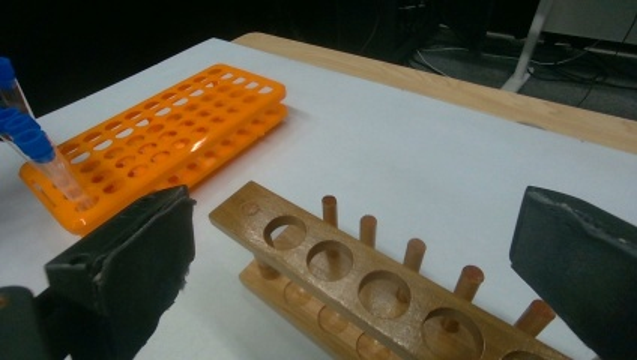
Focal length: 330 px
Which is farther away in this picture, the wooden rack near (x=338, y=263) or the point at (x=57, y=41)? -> It's the point at (x=57, y=41).
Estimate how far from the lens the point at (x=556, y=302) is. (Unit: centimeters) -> 7 cm or so.
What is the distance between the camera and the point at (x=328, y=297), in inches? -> The point at (x=328, y=297) sits about 6 in away.
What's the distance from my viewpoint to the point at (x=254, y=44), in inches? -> I'd say 25 in.
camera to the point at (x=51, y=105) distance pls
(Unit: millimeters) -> Approximately 941 mm.
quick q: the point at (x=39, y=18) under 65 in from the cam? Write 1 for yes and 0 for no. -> 1
